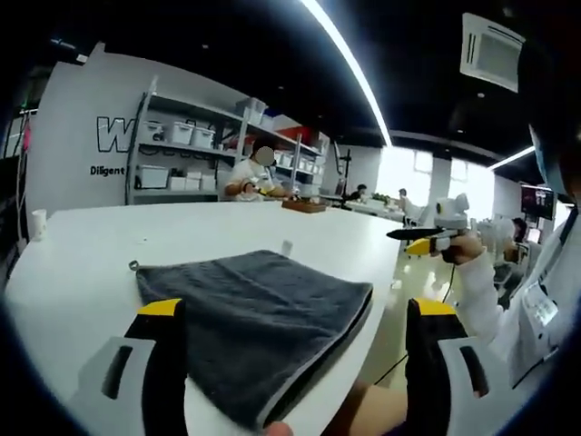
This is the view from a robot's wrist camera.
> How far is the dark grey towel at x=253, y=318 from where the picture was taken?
About 0.248 meters.
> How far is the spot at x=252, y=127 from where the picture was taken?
About 2.922 meters.
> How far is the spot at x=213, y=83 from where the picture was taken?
About 2.527 meters.
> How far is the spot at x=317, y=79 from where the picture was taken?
About 2.991 meters.
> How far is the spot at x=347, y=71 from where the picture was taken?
About 2.524 meters.
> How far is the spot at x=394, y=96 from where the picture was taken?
About 2.909 meters.
